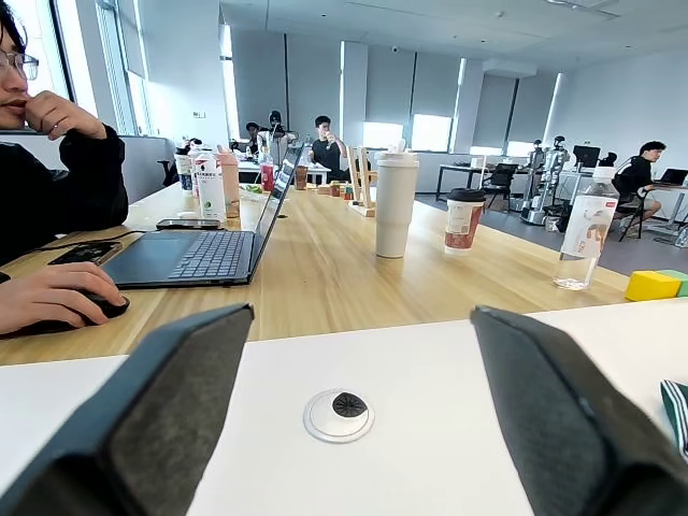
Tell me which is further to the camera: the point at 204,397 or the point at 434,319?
the point at 434,319

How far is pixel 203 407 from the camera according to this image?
0.073 meters

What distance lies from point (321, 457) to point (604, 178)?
1.795 feet

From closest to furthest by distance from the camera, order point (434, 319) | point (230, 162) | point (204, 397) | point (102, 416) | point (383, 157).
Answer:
point (102, 416), point (204, 397), point (434, 319), point (383, 157), point (230, 162)

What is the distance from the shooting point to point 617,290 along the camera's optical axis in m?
0.535

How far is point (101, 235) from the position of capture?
65.7 centimetres

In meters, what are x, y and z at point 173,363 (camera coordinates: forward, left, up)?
(0.063, 0.034, -0.016)

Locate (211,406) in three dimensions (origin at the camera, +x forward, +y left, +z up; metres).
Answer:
(0.077, 0.033, -0.030)

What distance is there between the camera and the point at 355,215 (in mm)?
932

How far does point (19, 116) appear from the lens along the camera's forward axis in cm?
52.2

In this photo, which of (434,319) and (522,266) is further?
(522,266)

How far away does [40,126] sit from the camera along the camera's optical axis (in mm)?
530

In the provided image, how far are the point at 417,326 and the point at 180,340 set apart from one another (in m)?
0.343

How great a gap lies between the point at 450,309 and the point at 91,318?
0.427 metres

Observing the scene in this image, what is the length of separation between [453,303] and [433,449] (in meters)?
0.249

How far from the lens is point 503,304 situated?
0.462 m

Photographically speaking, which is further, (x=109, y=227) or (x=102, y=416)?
(x=109, y=227)

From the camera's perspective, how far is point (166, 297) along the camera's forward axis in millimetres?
428

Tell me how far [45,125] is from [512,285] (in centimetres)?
81.0

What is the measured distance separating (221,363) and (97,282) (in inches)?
14.96

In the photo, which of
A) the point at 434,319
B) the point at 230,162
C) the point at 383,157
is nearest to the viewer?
the point at 434,319

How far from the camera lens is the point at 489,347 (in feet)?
0.285

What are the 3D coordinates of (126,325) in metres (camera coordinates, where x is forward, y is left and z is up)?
(0.363, 0.251, -0.051)
